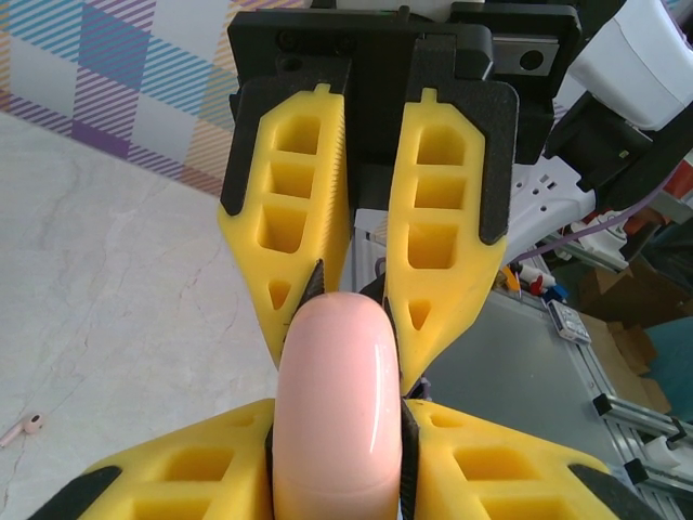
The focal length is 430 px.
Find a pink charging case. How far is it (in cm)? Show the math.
Position in the image: (337, 368)
Edges: (275, 405), (400, 405)
Apparent size = 400 - 275 = 125 px
Real size ≈ 2.0 cm
Depth = focal length × real size / apparent size = 430 × 2.0 / 125 = 6.9 cm
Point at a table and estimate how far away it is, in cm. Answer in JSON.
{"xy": [108, 271], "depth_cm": 47.7}
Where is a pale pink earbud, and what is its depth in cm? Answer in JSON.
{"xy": [22, 426], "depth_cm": 33.6}
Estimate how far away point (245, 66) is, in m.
0.122
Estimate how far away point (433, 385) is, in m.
0.586
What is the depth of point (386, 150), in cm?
14.0
